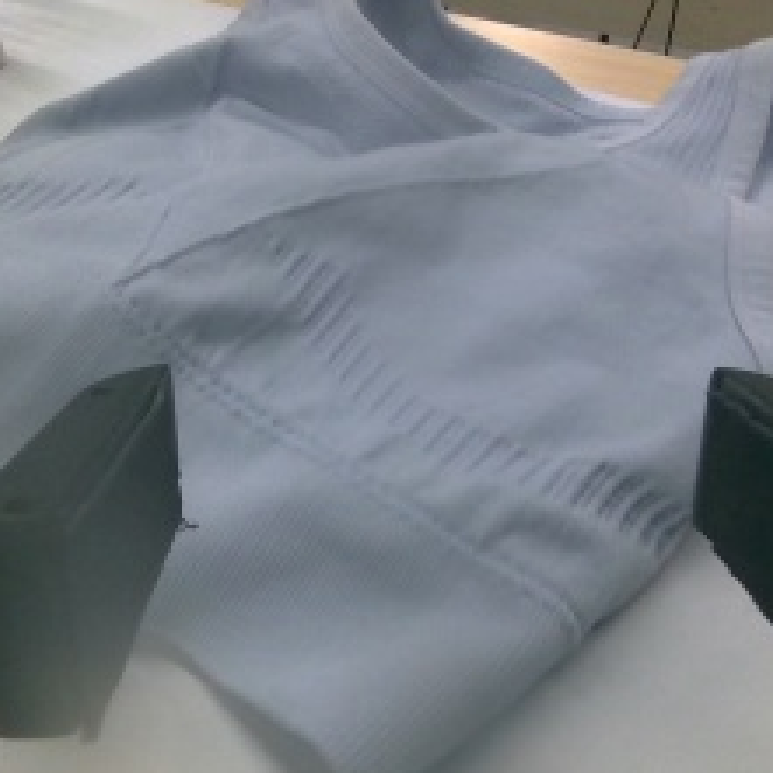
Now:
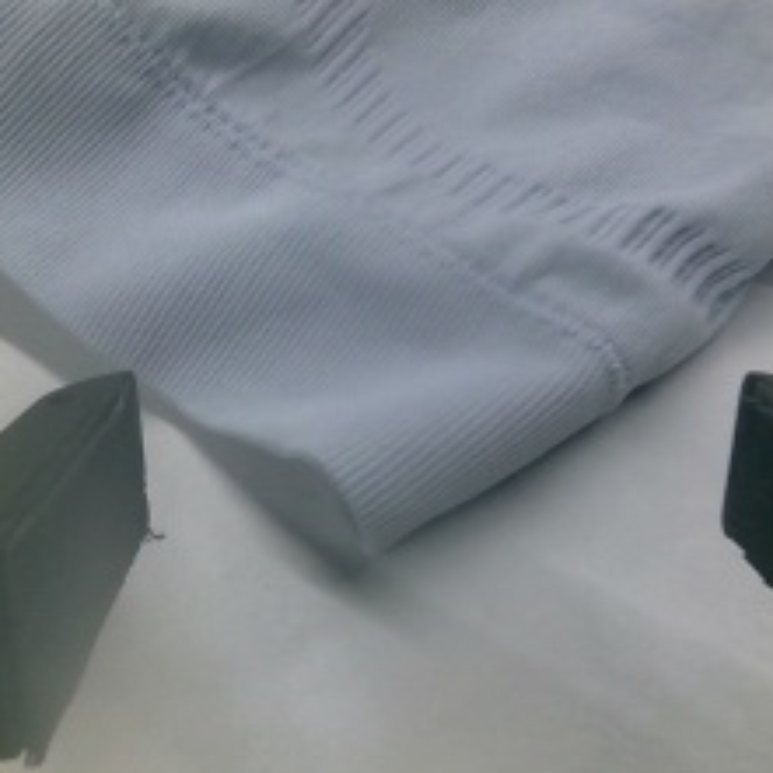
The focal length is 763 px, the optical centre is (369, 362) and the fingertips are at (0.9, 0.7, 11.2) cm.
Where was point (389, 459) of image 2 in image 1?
[376, 733]
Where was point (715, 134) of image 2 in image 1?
[652, 379]
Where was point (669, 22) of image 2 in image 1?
[610, 272]
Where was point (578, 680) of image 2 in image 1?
out of view
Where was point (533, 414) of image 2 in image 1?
[498, 678]
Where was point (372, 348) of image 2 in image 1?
[360, 607]
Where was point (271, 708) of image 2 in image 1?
out of view
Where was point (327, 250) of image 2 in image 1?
[319, 517]
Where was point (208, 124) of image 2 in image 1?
[213, 395]
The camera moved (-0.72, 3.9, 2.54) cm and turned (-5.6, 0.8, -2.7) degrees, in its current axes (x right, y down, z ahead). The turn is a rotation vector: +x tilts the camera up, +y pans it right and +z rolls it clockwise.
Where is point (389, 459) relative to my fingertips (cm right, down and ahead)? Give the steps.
Match in image 1: (376, 733)
Lens distortion: small
With the camera's turn undone = (376, 733) rotated by (5.6, -0.8, 2.7) degrees = (350, 644)
Shift in y = 644 - 459 = 185 px
Pixels from centre = 644 - 362 = 282 px
Depth = (focal length * move down - pixels from centre * move ahead) / shift = (763 * 3.9 - 282 * 2.54) / 185 = (2975.7 - 716.28) / 185 = 2259.42 / 185 = 12.2 cm
Right of the camera = (x - centre x) * depth / focal length = (389 - 369) * 12.2 / 763 = 0.3 cm
Down from the camera = (y - centre y) * depth / focal length = (459 - 362) * 12.2 / 763 = 1.6 cm
Offset = (right, down, depth) - fingertips = (0.3, 1.6, 12.2) - (0.9, 0.7, 11.2) = (-0.6, 0.9, 1.0) cm
Would closing now pinch that exact spot? maybe
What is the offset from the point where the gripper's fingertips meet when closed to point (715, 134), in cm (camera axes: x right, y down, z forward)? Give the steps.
Match in image 1: (652, 379)
Lens distortion: small
With the camera's turn undone = (652, 379) rotated by (5.6, -0.8, 2.7) degrees = (641, 317)
Shift in y = 317 - 134 = 183 px
Pixels from centre = 317 - 362 = -45 px
Depth = (focal length * move down - pixels from centre * move ahead) / shift = (763 * 3.9 - (-45) * 2.54) / 183 = (2975.7 - (-114.3)) / 183 = 3090 / 183 = 16.9 cm
Right of the camera = (x - centre x) * depth / focal length = (715 - 369) * 16.9 / 763 = 7.7 cm
Down from the camera = (y - centre y) * depth / focal length = (134 - 362) * 16.9 / 763 = -5.1 cm
Offset = (right, down, depth) - fingertips = (7.7, -5.1, 16.9) - (0.9, 0.7, 11.2) = (6.8, -5.8, 5.7) cm
Would closing now pinch that exact spot? no
